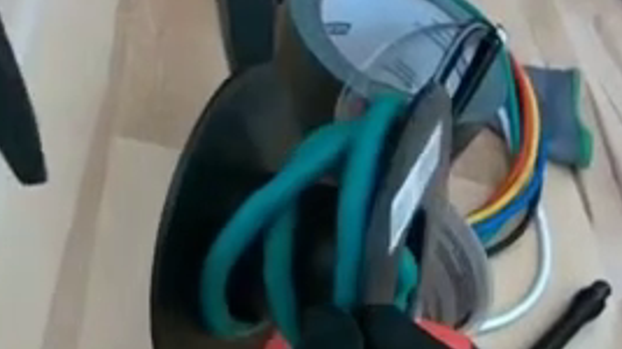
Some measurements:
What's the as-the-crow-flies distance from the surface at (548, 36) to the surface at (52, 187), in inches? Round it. 15 in
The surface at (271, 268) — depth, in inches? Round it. 5 in
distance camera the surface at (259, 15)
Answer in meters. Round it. 0.15 m
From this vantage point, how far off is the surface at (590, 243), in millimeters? 414 mm
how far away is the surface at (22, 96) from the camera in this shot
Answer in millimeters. 142 mm
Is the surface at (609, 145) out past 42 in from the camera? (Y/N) N
